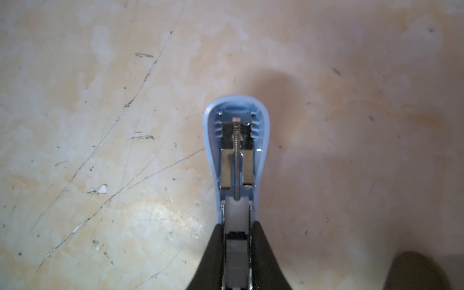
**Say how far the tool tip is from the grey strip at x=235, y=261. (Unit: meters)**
Around 0.017 m, I'd say.

